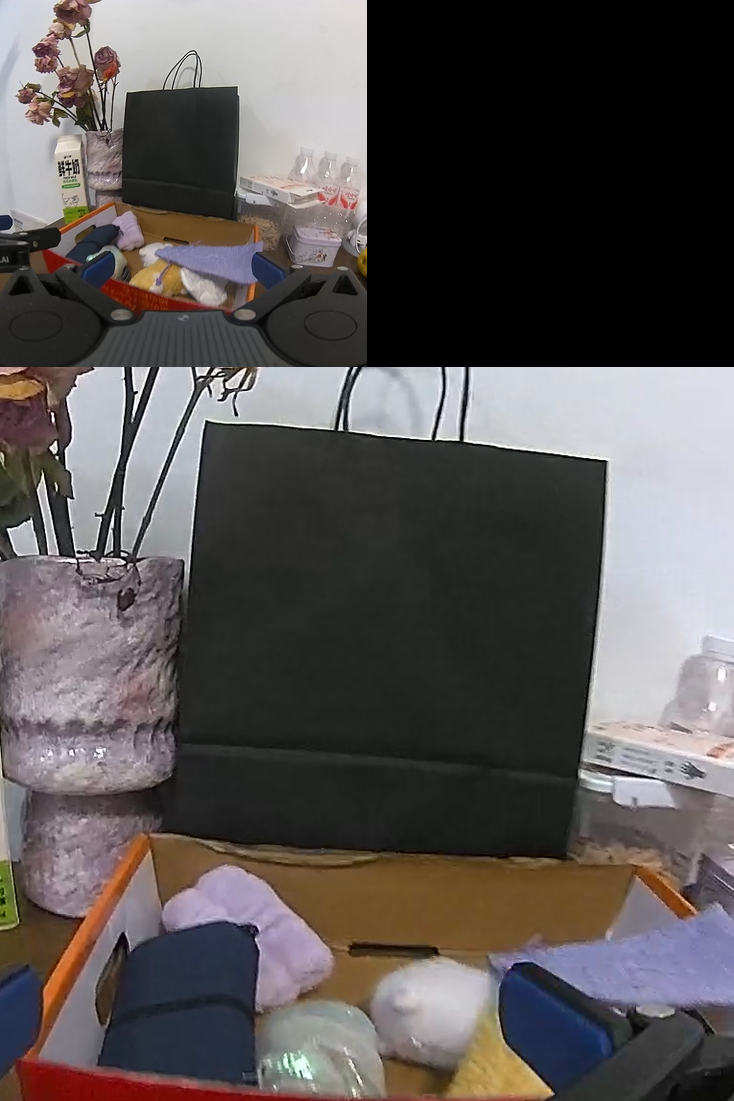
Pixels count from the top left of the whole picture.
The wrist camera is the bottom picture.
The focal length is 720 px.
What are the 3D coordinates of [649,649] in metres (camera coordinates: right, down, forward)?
(0.235, -0.073, 0.560)

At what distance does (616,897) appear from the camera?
45.5 cm

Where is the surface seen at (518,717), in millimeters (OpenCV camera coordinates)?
(94, -11, 439)

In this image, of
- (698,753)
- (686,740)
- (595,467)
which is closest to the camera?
(595,467)

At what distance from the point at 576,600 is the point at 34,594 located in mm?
327

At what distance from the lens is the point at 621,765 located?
472 mm

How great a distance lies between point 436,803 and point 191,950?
0.185 meters

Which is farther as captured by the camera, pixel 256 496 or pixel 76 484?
pixel 76 484

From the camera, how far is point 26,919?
0.432m

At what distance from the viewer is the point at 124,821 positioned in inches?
17.47

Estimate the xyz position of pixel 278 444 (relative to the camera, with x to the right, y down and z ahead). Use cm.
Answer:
(-4.9, -17.6, 40.7)

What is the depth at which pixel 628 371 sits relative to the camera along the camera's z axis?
51.0cm

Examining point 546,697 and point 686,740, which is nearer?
point 546,697

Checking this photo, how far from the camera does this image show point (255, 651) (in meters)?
0.425

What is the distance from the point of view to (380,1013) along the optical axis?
13.05 inches

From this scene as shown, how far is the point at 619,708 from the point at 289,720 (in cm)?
29.1

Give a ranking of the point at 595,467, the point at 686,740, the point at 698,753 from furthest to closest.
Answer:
the point at 686,740 > the point at 698,753 > the point at 595,467

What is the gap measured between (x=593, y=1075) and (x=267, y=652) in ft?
1.211

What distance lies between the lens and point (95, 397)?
0.481 metres

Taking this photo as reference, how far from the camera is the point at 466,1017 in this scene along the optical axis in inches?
12.12

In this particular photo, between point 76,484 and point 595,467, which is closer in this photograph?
point 595,467

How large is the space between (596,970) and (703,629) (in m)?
0.363

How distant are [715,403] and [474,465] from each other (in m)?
0.289
